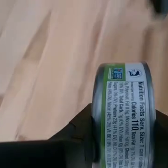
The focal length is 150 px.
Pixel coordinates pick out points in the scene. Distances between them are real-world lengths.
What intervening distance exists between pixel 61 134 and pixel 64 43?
25.2cm

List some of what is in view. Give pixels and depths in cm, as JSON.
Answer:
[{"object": "tin", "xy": [125, 112], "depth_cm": 7.7}]

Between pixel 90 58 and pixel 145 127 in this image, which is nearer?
pixel 145 127

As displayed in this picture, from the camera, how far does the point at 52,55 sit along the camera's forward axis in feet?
0.958

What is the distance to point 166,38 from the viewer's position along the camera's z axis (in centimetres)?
29.4

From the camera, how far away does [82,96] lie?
10.82 inches

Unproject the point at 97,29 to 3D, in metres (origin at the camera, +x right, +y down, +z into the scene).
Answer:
(0.028, -0.109, 0.301)

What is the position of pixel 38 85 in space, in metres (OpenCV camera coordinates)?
(-0.079, 0.003, 0.281)

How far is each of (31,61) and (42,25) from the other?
0.242 feet

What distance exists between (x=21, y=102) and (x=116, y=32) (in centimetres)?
21.8

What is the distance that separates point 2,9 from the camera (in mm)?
314

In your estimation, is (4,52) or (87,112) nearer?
(87,112)

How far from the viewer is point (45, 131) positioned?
0.265 meters

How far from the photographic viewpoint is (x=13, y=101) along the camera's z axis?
27.7cm

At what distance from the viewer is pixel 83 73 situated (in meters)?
0.283

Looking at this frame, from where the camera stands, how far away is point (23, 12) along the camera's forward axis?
0.311 meters

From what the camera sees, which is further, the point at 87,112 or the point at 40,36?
the point at 40,36
